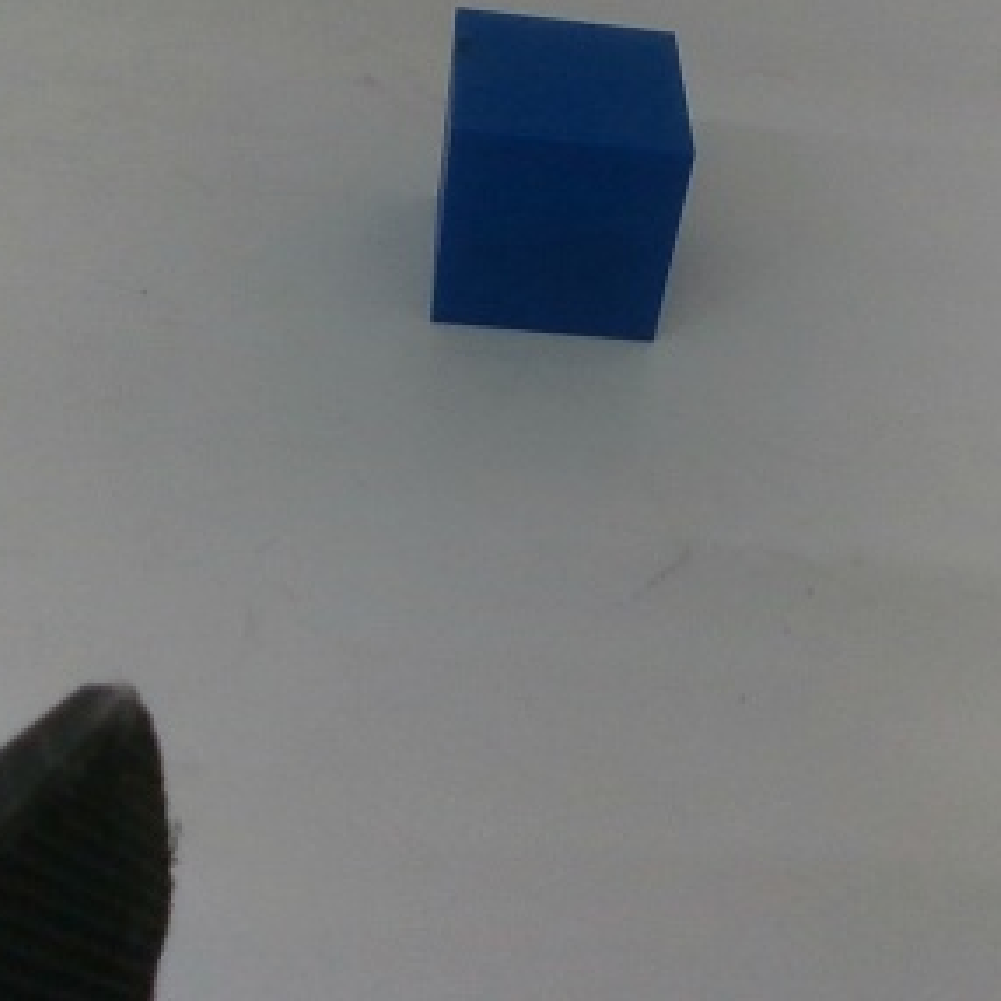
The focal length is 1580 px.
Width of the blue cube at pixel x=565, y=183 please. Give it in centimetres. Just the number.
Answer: 5.2
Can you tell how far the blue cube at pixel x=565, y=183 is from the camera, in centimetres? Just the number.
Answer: 33.0
